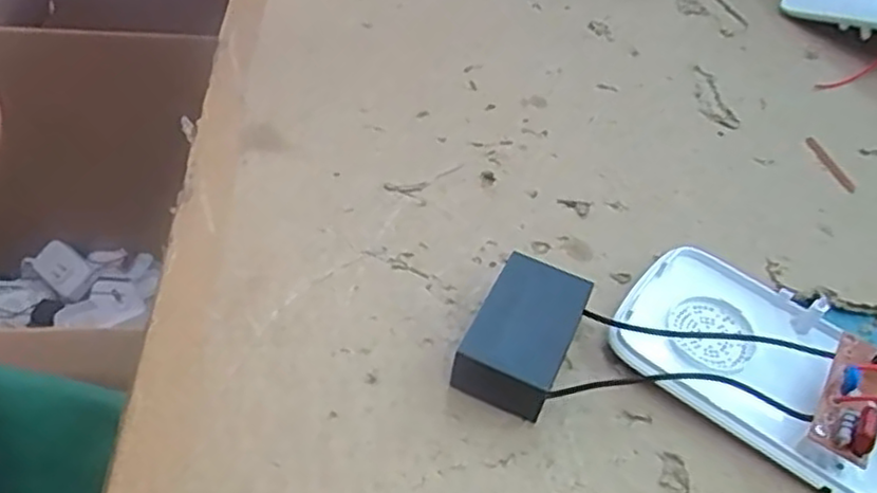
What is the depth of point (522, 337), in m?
0.224
